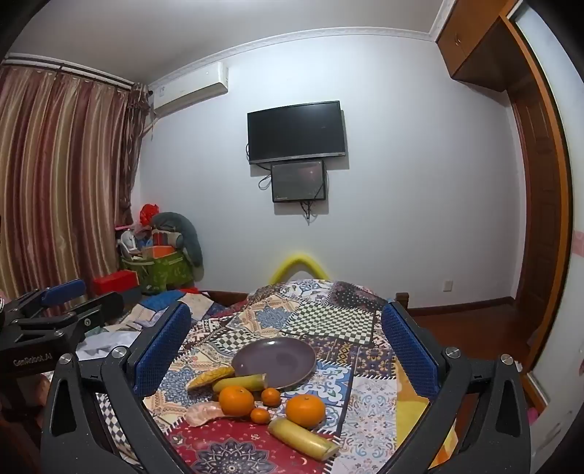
**Say the depth of the spot at (202, 269). No need to be exact.**
about 2.0 metres

**How far away does the spot at (456, 204) sit from the point where this was shot? No need to be exact.**
about 1.4 metres

**How far does the camera sit from the spot at (222, 133)? No need to be exact.**
about 1.7 metres

**Tell me: the spot at (315, 340) or the spot at (196, 247), which is nearer the camera?**
the spot at (315, 340)

**How far is the spot at (238, 354) from where the picture was taken? No need to be exact.**
about 0.5 metres

**Can you tell how far the spot at (425, 88) is from the camera? No need to be exact.**
about 1.2 metres

**how far away is the spot at (315, 340) from the spot at (202, 269)
No need to be exact.**
about 1.6 metres

